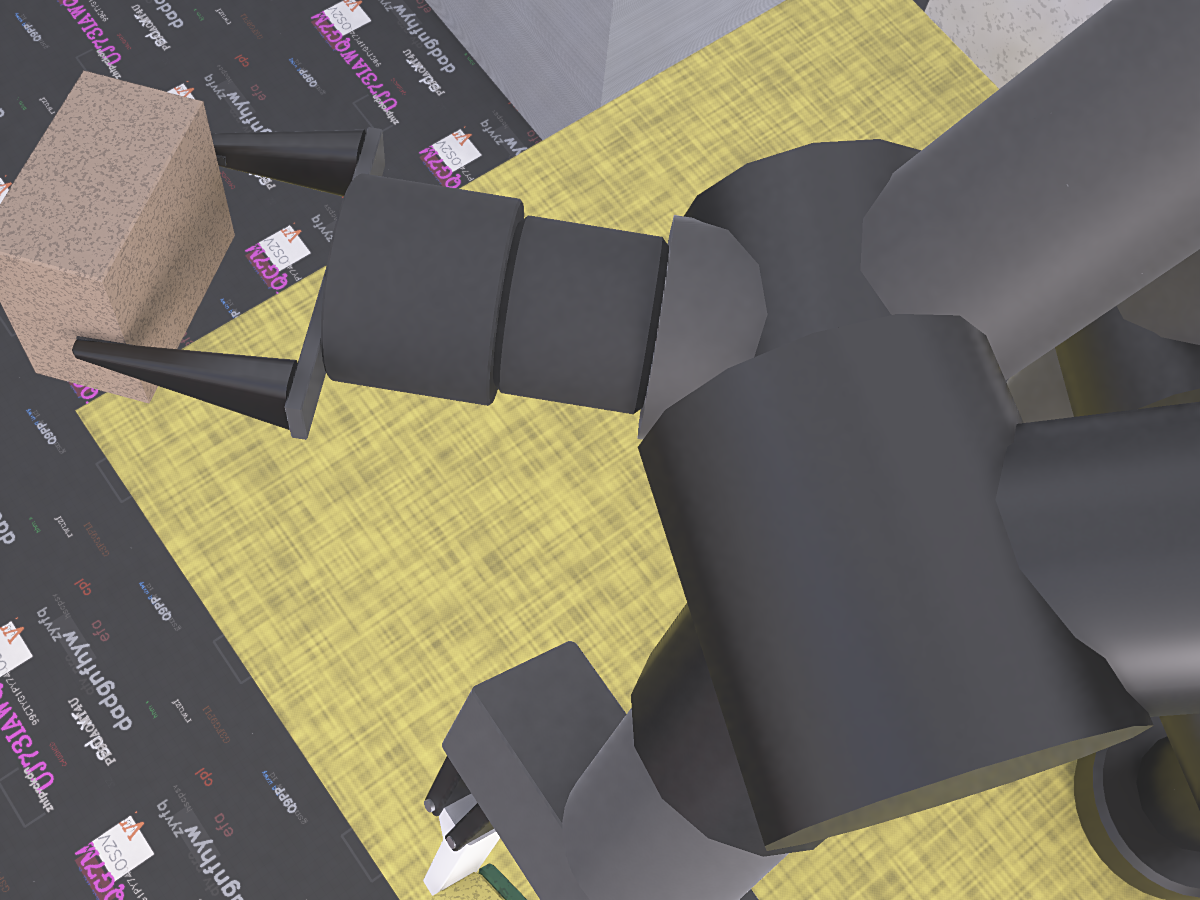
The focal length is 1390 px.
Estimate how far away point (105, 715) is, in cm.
166.9
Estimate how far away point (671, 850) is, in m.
0.352
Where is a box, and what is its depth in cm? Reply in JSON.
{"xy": [112, 229], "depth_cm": 47.2}
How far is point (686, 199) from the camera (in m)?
0.926
